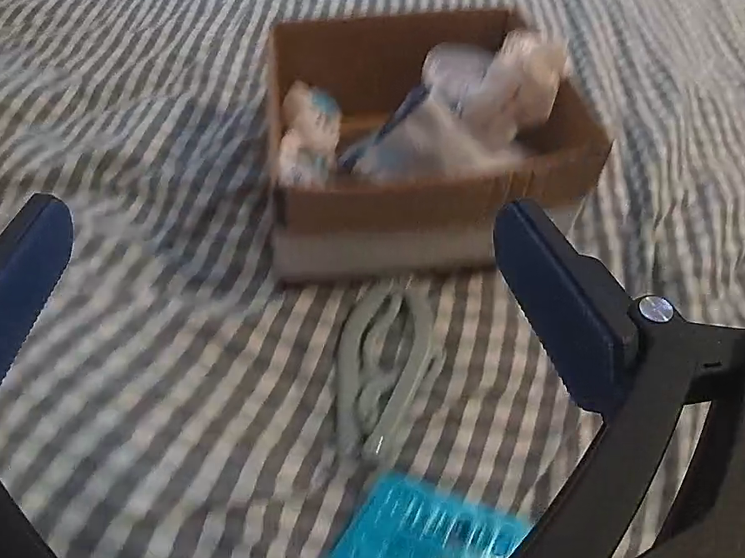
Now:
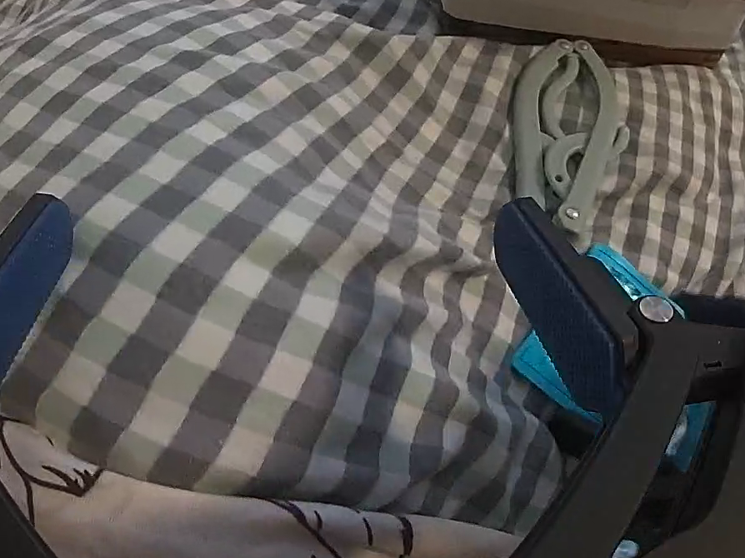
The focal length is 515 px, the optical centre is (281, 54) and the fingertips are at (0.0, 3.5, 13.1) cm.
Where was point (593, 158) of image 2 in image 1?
[400, 395]
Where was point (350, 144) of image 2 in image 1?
[190, 421]
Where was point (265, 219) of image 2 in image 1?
[123, 501]
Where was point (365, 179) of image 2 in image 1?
[203, 445]
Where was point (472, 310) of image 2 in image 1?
[291, 520]
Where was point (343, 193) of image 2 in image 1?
[182, 465]
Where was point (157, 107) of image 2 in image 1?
[49, 430]
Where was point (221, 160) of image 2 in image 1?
[92, 466]
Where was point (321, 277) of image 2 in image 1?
[162, 530]
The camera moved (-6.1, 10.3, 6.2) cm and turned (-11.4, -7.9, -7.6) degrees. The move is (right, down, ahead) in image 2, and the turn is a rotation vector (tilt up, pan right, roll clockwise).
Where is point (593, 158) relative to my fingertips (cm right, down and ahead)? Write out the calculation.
Same point in image 1: (400, 395)
Lens distortion: too large to triangulate
Depth by eye ~ 19.7 cm
Right of the camera ~ 14.0 cm
Down from the camera ~ 4.7 cm
From the fingertips = (right, down, depth) - fingertips = (14.0, 4.7, 19.7) - (0.0, 3.5, 13.1) = (14.0, 1.2, 6.6) cm
Between the fingers? no
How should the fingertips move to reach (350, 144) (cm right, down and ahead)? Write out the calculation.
Same point in image 1: (190, 421)
Lens distortion: too large to triangulate
Depth by eye ~ 18.7 cm
Right of the camera = (x - centre x) * depth / focal length = (350 - 281) * 18.7 / 515 = 2.5 cm
Down from the camera = (y - centre y) * depth / focal length = (144 - 54) * 18.7 / 515 = 3.3 cm
From the fingertips = (right, down, depth) - fingertips = (2.5, 3.3, 18.7) - (0.0, 3.5, 13.1) = (2.5, -0.2, 5.6) cm
Between the fingers? no
